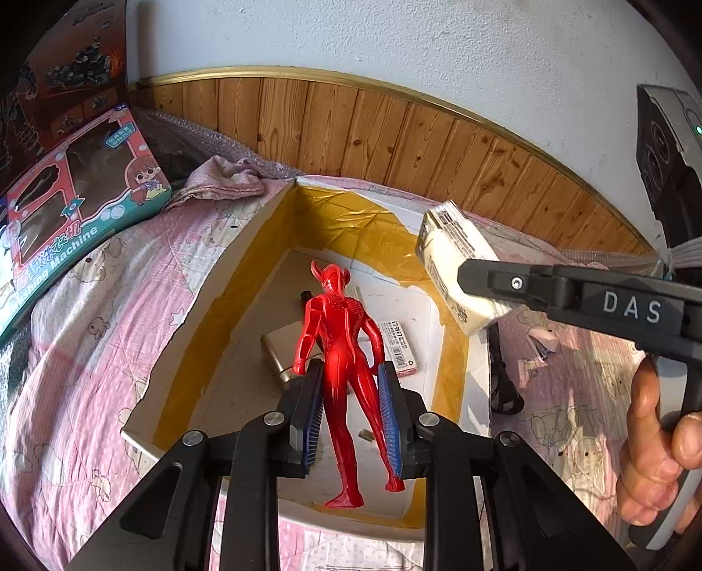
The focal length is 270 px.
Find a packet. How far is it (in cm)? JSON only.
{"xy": [456, 263], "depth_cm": 14.1}
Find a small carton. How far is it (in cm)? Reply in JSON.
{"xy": [397, 346], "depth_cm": 30.5}
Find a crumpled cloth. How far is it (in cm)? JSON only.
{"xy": [223, 182], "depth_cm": 39.7}
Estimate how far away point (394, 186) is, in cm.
52.9
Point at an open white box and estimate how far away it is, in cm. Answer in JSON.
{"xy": [246, 237], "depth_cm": 23.4}
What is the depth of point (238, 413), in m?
0.233
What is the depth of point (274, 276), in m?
0.341
